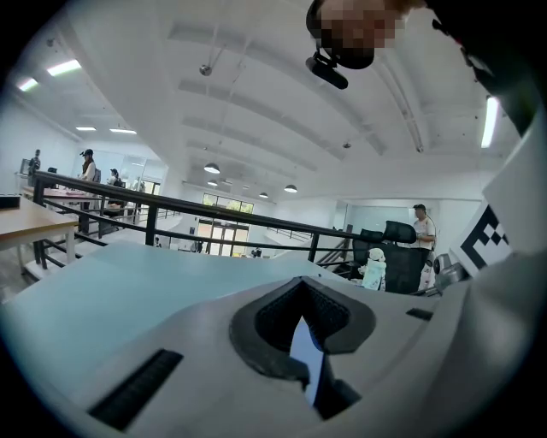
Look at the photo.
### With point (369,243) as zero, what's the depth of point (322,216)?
12.5 feet.

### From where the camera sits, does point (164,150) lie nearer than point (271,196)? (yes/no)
Yes.

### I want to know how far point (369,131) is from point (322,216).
11.9 feet.

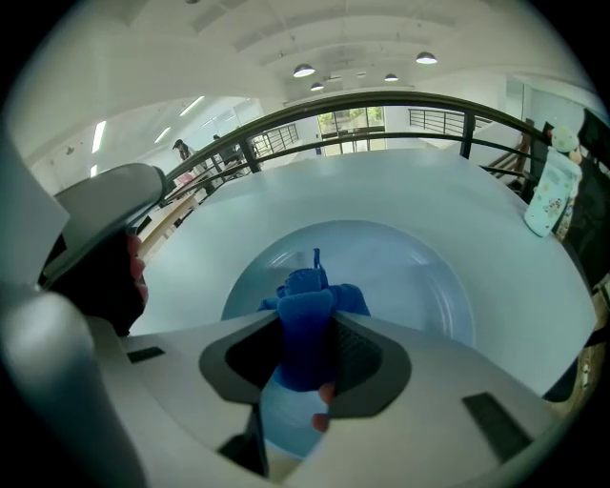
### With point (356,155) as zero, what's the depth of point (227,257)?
-0.9 feet.

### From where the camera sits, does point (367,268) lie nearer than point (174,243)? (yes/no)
Yes.

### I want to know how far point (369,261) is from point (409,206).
0.6 feet.

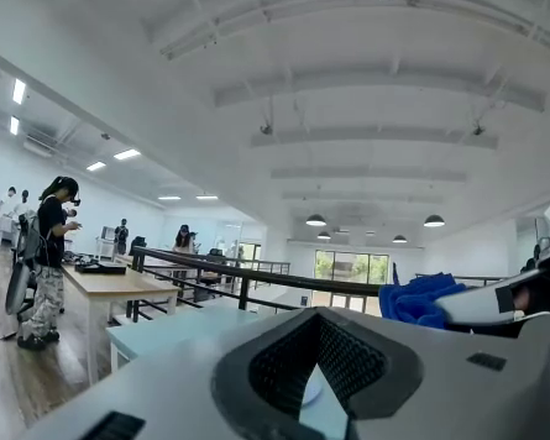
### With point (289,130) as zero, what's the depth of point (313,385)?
-11.1 feet.

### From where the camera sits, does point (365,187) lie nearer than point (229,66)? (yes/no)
No.

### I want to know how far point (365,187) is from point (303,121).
10.4 feet.

